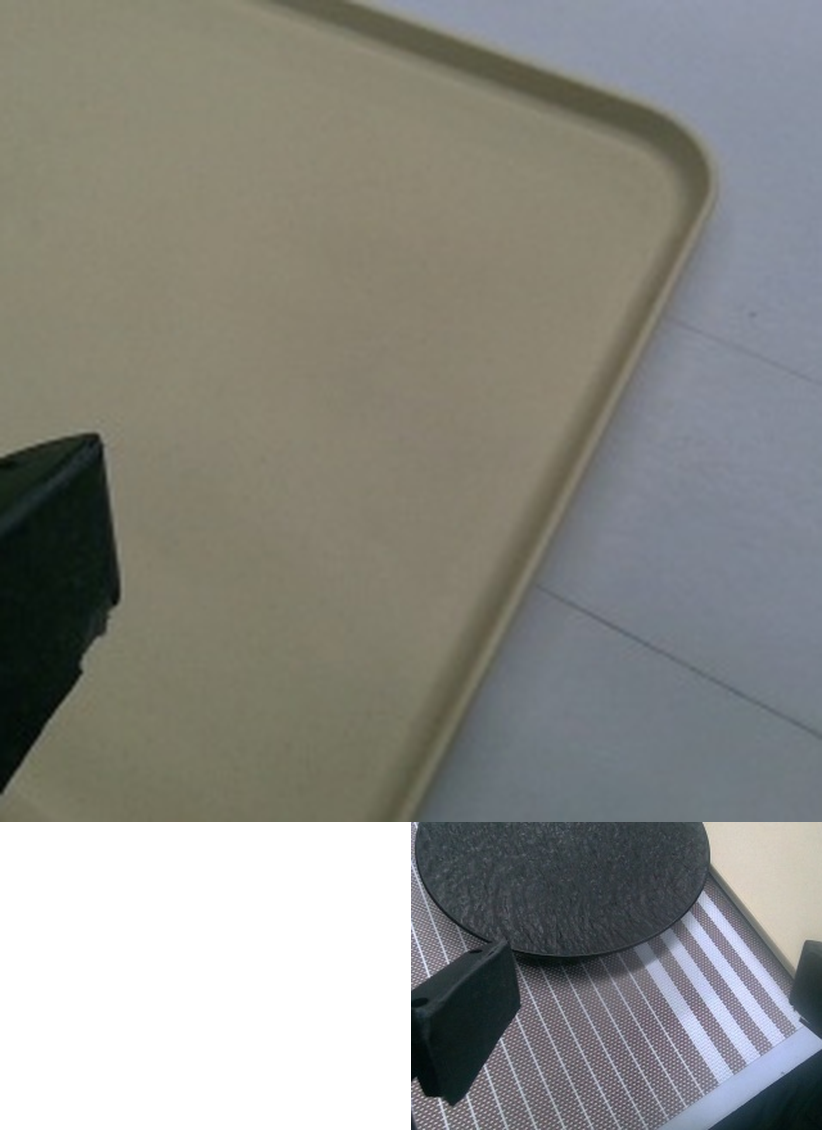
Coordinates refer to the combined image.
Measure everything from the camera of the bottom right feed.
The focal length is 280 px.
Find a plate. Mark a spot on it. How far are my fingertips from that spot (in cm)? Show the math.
Where the fingertips would meet: pixel (649, 963), depth ≈ 10.8 cm
Plate: pixel (559, 880), depth ≈ 20.7 cm
Forward = object depth − fingertip depth = 20.7 − 10.8 = 9.9 cm
Right of the fingertips ≈ -6.3 cm
Down from the fingertips ≈ -6.7 cm
Distance = √(forward² + right² + down²) = √(9.9² + (-6.3)² + (-6.7)²) = 13.5 cm
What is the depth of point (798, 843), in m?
0.263
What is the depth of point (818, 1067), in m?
0.180
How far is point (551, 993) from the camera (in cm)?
17.9
